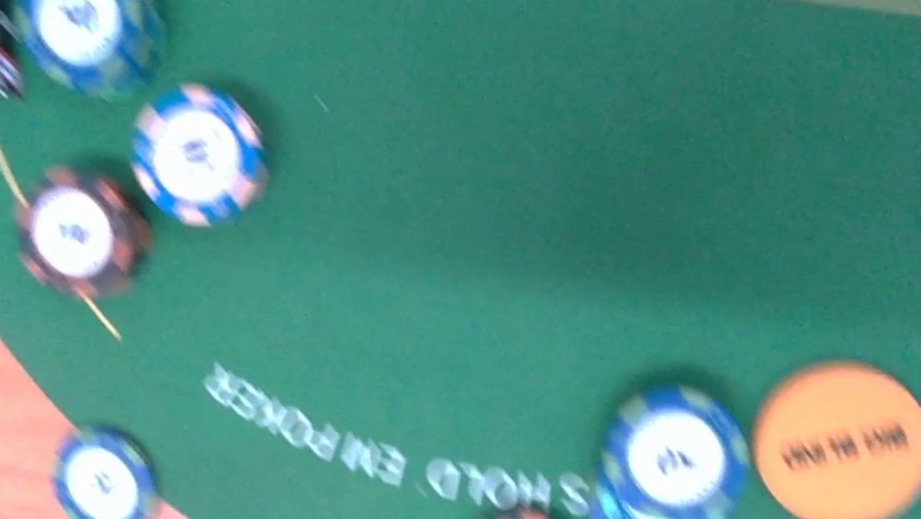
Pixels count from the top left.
Suppose the orange button near (844, 453) gets flicked horizontally so it crosses the whole picture before leaving. Does it go left or right?
[1] left [2] right
1
Suppose the orange button near (844, 453) is to be moved into the blue chip near (106, 492)'s column of the photo. Is the needed shift toward the left?
[1] no [2] yes
2
